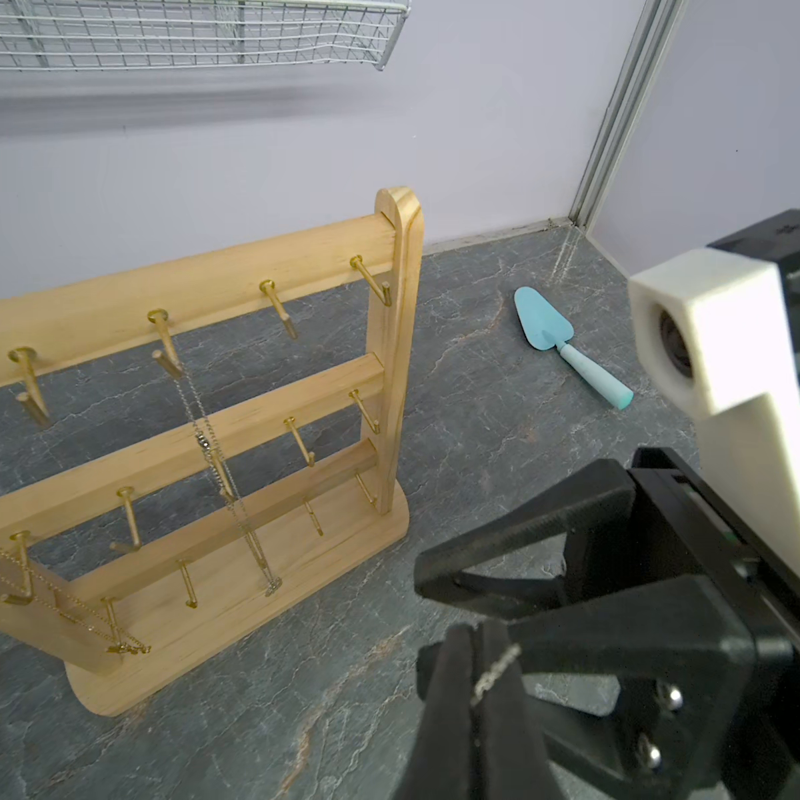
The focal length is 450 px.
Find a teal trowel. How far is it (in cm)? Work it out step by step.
Pixel: (546, 326)
Opposite edges: (514, 299), (626, 406)
Size in pixels = √((626 − 514)² + (406 − 299)²) = 155 px
True size ≈ 19.1 cm
Depth = focal length × true size / size in pixels = 450 × 19.1 / 155 = 55.5 cm
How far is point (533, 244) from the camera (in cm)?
71.2
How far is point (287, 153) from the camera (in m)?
0.498
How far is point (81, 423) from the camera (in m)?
0.409
